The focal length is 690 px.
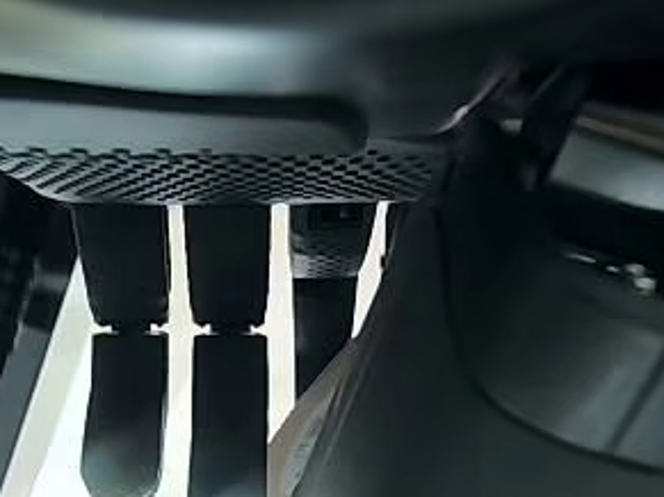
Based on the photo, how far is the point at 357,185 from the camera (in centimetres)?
10.9

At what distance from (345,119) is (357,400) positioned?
1.14 inches

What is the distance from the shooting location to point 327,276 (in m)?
0.16

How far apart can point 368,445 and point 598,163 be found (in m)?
0.03

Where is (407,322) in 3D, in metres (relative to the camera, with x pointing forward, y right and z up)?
(0.064, 0.007, -0.007)

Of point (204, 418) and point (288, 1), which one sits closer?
point (288, 1)

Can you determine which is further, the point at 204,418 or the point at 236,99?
the point at 204,418

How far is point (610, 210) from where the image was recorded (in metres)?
0.06

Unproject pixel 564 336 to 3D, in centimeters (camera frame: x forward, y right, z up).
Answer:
(5.5, 1.8, -0.7)

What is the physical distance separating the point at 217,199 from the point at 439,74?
76mm

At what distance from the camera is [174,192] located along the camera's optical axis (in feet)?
0.37

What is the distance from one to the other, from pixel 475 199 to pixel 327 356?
0.354 feet

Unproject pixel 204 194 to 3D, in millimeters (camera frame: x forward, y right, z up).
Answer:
(117, -22, 9)

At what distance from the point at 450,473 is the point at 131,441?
4.12 inches

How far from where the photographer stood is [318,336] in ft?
0.53

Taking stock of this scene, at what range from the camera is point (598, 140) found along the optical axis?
5.6cm

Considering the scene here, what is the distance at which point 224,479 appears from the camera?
0.14m

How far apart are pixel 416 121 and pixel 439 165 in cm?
4.2

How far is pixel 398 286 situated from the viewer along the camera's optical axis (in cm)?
6.7

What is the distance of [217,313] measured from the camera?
6.06 inches
